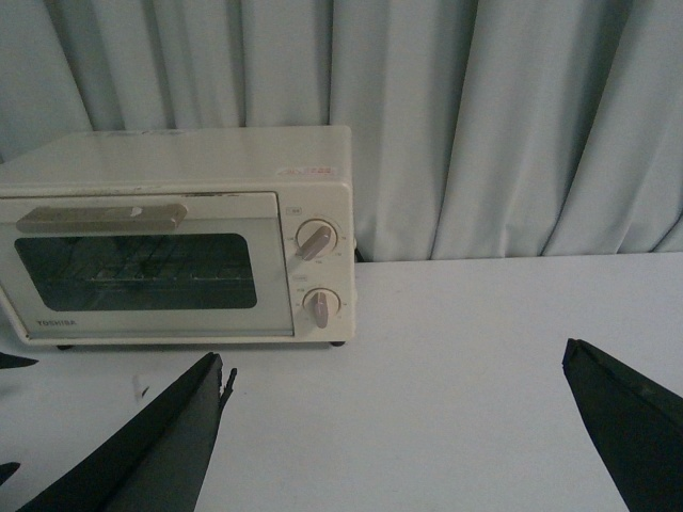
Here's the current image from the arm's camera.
- From the camera, how far is the point at x=456, y=44?
- The estimated depth of the point at x=456, y=44 from the camera is 46 cm.
- How far is the point at x=285, y=250 to the point at x=397, y=184?
- The vector from the point at x=285, y=250 to the point at x=397, y=184 has a length of 22 cm.
- Locate an oven with one point. Write absent for anything that's not in the picture.
- x=177, y=230
